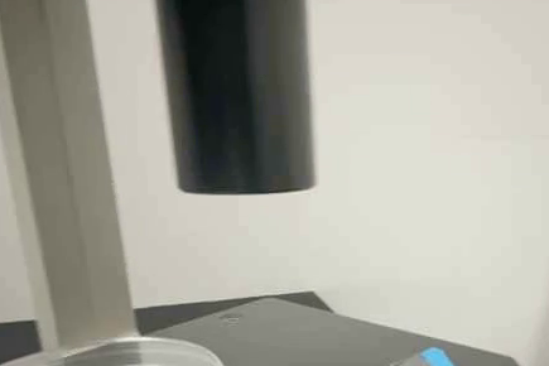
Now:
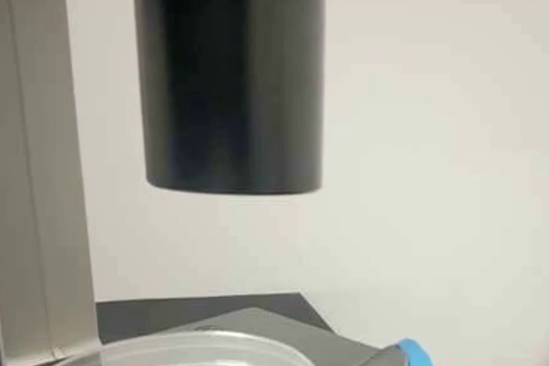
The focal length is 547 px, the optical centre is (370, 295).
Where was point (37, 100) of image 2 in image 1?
[83, 156]
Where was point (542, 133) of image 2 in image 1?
[515, 159]
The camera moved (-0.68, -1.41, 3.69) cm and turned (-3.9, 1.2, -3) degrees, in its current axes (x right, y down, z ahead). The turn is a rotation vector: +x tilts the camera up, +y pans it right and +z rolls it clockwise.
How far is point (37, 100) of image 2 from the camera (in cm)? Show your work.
In image 1: (83, 156)
Lens distortion: small
With the camera's turn undone = (83, 156) rotated by (3.9, -1.2, 3) degrees = (71, 98)
Parallax in x = 71 - 37 = 34 px
Pixels from centre = 71 - 370 = -299 px
Depth = (focal length · move right - pixels from centre · move ahead) / parallax = (547 · (-0.68) - (-299) · 3.69) / 34 = (-371.96 - (-1103.31)) / 34 = 731.35 / 34 = 21.5 cm
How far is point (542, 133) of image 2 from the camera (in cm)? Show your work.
In image 1: (515, 159)
Lens distortion: small
With the camera's turn undone = (515, 159) rotated by (3.9, -1.2, 3) degrees = (513, 127)
Parallax in x = 513 - 542 = -29 px
Pixels from centre = 513 - 370 = 143 px
Depth = (focal length · move right - pixels from centre · move ahead) / parallax = (547 · (-0.68) - 143 · 3.69) / (-29) = (-371.96 - 527.67) / (-29) = -899.63 / (-29) = 31.0 cm
